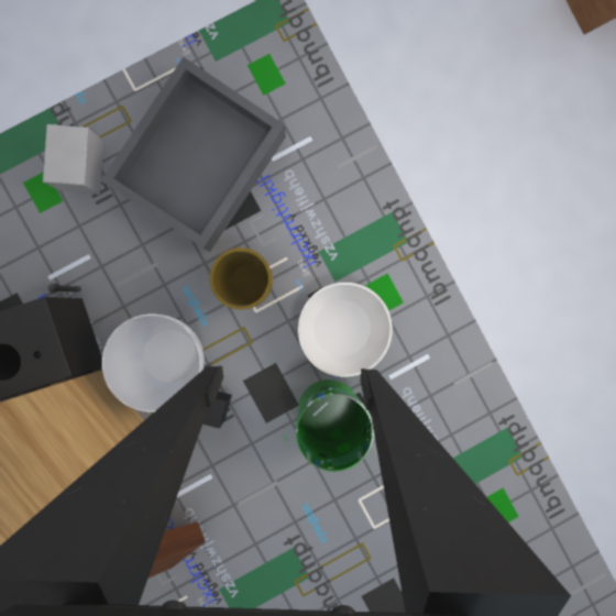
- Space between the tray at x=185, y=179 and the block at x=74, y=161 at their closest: 0.013 metres
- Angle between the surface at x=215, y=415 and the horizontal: 1°
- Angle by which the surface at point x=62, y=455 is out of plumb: 0°
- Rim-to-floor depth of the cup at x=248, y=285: 0.045 metres
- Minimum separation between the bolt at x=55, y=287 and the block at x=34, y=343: 0.006 metres
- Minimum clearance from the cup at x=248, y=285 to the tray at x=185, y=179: 0.024 metres
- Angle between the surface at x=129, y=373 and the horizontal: 63°
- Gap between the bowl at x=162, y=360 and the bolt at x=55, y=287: 0.072 metres
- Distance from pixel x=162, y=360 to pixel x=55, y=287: 0.124 metres
